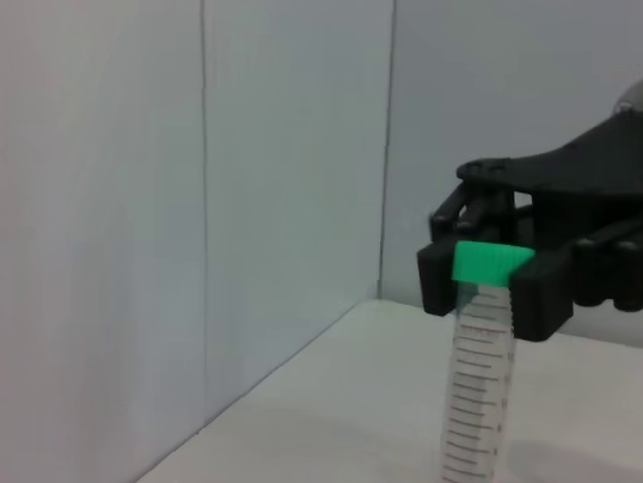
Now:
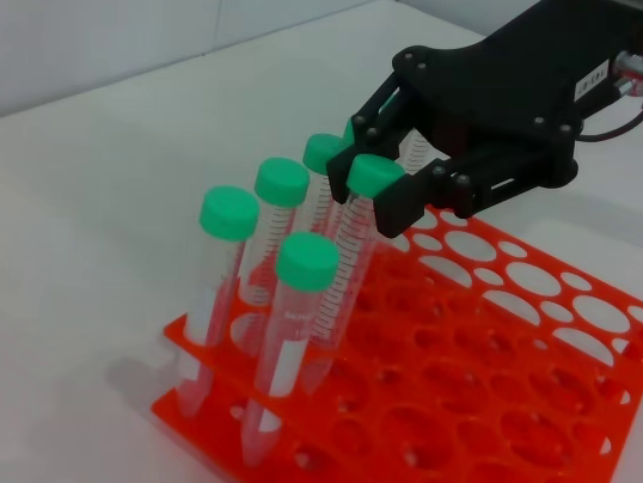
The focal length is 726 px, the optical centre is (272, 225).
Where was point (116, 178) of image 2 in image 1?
out of view
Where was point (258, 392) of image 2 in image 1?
out of view
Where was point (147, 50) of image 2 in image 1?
[131, 462]
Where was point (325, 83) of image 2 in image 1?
[337, 437]
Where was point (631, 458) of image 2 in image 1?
out of view
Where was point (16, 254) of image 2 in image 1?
out of view
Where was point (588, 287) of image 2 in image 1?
out of view
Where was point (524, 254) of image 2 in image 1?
out of view
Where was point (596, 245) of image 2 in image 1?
out of view
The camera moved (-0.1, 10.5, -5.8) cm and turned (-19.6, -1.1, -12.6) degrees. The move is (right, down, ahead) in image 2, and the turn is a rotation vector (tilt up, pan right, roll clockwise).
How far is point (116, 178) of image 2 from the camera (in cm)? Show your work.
In image 1: out of view, so can't triangulate
Depth: about 46.1 cm
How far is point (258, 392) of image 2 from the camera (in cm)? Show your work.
In image 1: out of view, so can't triangulate
Depth: about 26.8 cm
